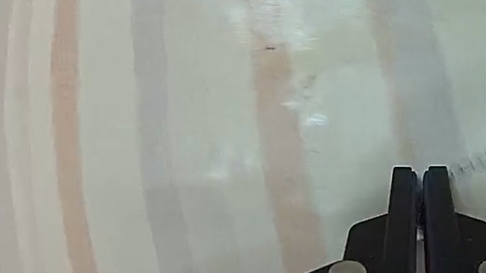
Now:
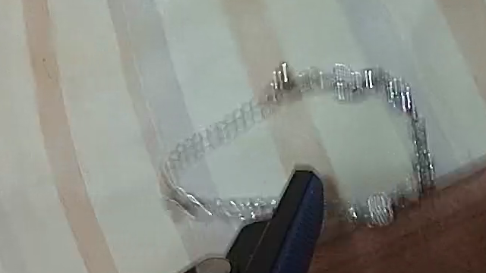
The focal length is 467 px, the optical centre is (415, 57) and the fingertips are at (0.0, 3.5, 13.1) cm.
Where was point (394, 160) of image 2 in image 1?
out of view
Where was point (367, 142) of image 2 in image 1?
out of view
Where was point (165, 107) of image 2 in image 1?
[429, 123]
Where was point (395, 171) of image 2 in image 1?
out of view
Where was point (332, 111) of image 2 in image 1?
out of view
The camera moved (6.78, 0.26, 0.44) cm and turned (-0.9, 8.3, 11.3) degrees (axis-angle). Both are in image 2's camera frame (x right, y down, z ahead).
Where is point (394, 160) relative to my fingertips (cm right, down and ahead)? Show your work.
Same point in image 1: out of view, so can't triangulate
Depth: about 13.6 cm
Right of the camera = (x - centre x) * depth / focal length = (394 - 415) * 13.6 / 467 = -0.6 cm
Down from the camera = (y - centre y) * depth / focal length = (160 - 57) * 13.6 / 467 = 3.0 cm
Offset = (right, down, depth) - fingertips = (-0.6, 3.0, 13.6) - (0.0, 3.5, 13.1) = (-0.6, -0.5, 0.5) cm
Is that point where the fingertips would close? maybe
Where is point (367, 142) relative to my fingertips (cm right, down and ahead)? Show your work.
Same point in image 1: out of view, so can't triangulate
Depth: about 13.7 cm
Right of the camera = (x - centre x) * depth / focal length = (367 - 415) * 13.7 / 467 = -1.4 cm
Down from the camera = (y - centre y) * depth / focal length = (142 - 57) * 13.7 / 467 = 2.5 cm
Offset = (right, down, depth) - fingertips = (-1.4, 2.5, 13.7) - (0.0, 3.5, 13.1) = (-1.4, -1.0, 0.6) cm
Is that point where the fingertips would close? maybe
